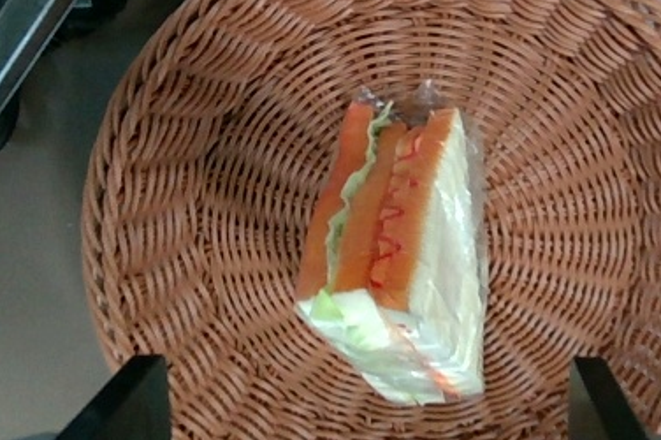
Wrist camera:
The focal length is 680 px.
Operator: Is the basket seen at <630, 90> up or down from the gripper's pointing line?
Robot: Up.
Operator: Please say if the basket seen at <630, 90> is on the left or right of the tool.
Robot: Right.
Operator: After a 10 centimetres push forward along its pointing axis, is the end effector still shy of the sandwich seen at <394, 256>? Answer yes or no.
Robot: No.
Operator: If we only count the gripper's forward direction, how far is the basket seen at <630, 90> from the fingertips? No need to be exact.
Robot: 16 centimetres.
